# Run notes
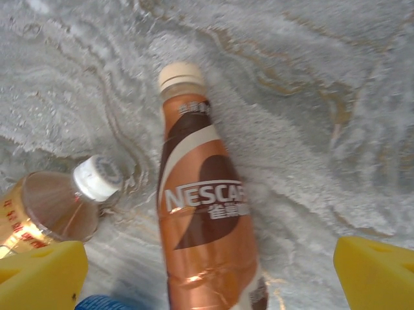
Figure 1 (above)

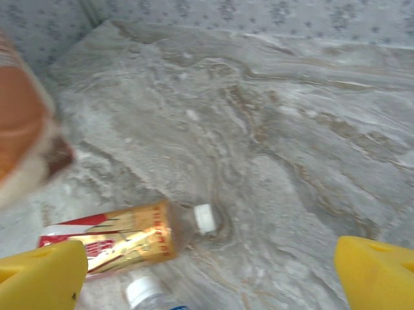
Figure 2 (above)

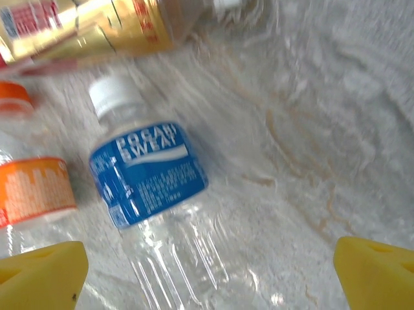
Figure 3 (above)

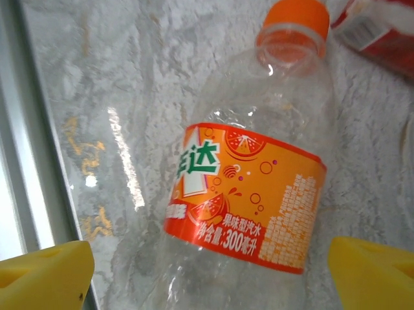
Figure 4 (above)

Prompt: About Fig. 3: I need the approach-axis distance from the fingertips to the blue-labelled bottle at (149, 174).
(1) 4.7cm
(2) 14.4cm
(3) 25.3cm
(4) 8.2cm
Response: 1

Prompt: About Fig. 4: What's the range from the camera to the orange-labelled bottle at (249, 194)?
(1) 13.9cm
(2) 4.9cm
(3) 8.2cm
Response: 3

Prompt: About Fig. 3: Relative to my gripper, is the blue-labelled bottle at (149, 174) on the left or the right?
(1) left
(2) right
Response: 1

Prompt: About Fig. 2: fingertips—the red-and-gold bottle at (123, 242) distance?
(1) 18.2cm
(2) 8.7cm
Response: 1

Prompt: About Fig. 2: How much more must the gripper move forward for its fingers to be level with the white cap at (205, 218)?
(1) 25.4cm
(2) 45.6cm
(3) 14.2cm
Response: 3

